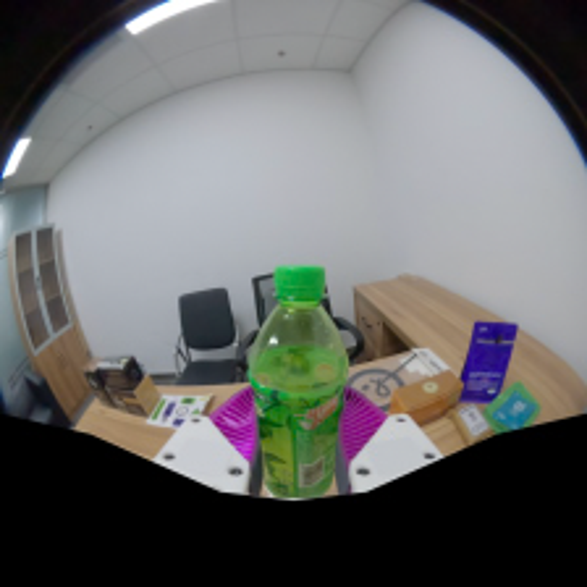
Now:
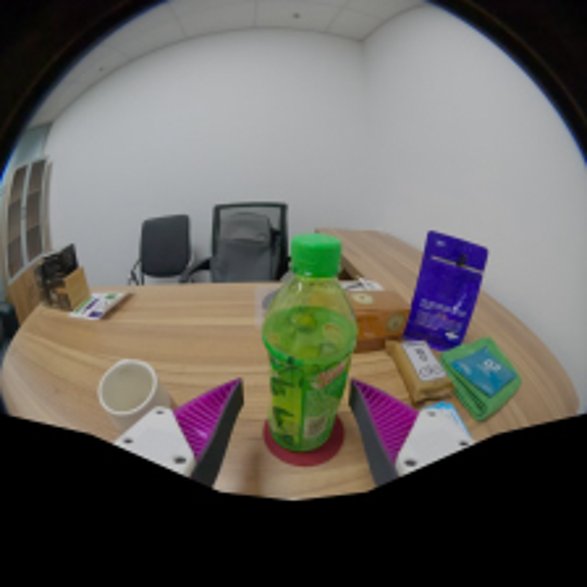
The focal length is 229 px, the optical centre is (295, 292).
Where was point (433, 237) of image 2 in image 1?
[478, 325]
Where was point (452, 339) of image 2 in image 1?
[492, 394]
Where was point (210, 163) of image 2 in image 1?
[236, 231]
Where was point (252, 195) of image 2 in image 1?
[284, 258]
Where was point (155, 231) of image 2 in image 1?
[194, 306]
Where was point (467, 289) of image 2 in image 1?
[503, 357]
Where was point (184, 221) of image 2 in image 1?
[223, 294]
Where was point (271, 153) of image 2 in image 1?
[294, 213]
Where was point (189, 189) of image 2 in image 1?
[220, 260]
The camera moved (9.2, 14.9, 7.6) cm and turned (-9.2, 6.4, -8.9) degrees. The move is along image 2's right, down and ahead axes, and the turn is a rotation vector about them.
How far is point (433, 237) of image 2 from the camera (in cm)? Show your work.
Same point in image 1: (478, 325)
Lens distortion: too large to triangulate
Depth by eye ≈ 31.2 cm
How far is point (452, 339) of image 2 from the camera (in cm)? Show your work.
Same point in image 1: (492, 394)
Lens distortion: too large to triangulate
Depth by eye ≈ 32.2 cm
